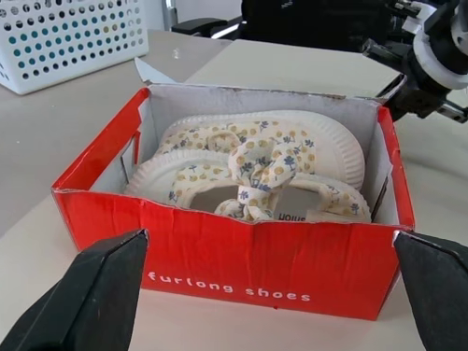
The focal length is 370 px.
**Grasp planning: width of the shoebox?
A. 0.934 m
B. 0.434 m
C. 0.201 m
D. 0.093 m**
C

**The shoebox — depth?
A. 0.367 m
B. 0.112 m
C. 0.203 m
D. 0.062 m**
C

